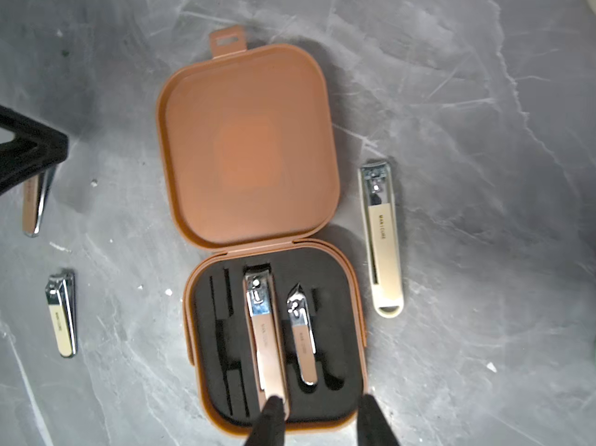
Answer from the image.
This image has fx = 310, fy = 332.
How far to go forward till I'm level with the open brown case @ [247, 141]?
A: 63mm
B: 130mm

B

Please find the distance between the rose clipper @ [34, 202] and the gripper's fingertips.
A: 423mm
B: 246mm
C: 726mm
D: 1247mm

B

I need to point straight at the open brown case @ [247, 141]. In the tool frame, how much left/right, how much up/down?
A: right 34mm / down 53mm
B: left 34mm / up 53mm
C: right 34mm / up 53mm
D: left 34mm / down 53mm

B

